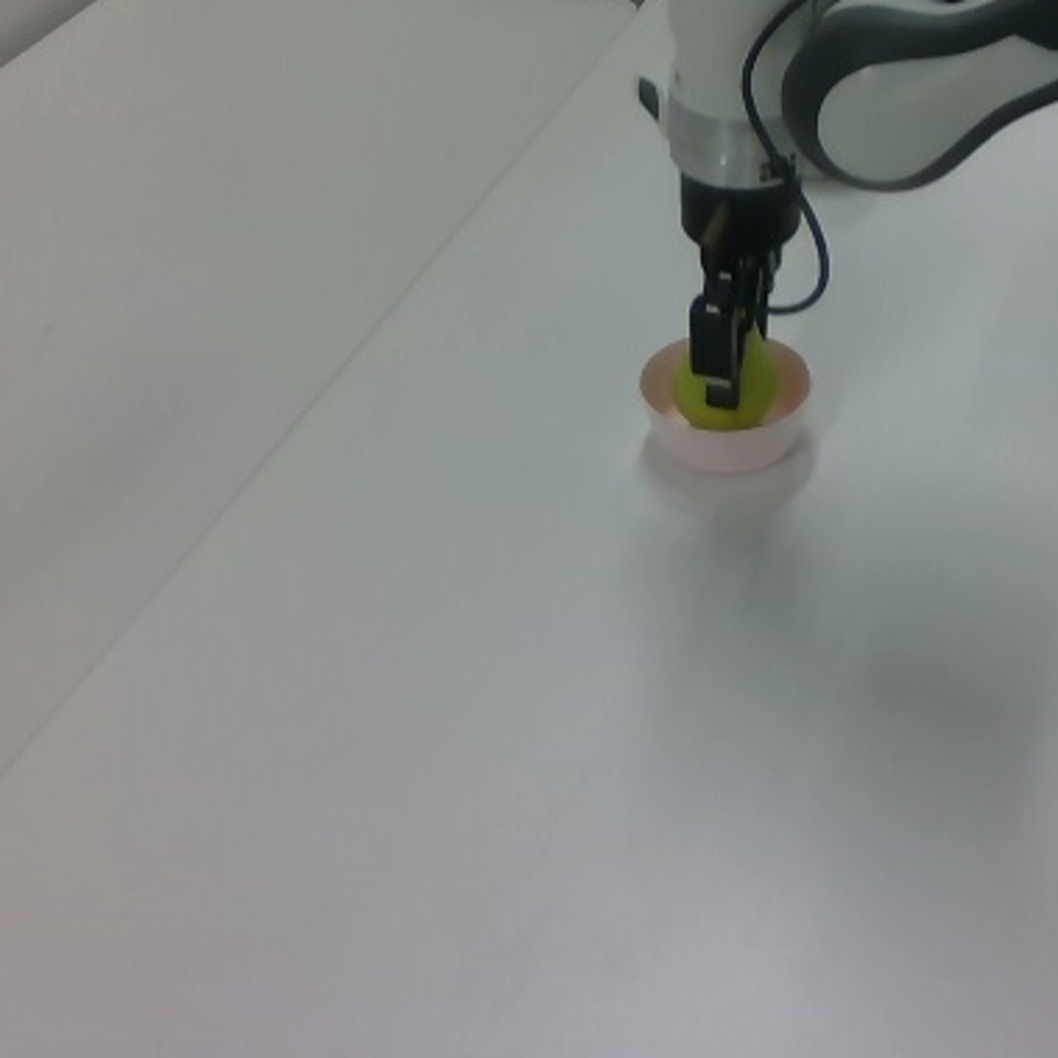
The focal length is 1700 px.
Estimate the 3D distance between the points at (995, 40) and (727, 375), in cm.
30.2
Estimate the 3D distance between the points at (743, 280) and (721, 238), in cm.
3.8
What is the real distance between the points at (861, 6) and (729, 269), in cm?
22.2
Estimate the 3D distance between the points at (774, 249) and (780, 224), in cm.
1.7
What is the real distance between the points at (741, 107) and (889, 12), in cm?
13.1
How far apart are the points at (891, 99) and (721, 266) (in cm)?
22.3
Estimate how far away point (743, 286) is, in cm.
104.0
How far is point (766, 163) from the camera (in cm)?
96.9
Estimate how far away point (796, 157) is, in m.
0.978
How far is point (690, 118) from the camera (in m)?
0.962
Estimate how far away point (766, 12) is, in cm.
90.6
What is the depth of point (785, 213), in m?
1.009
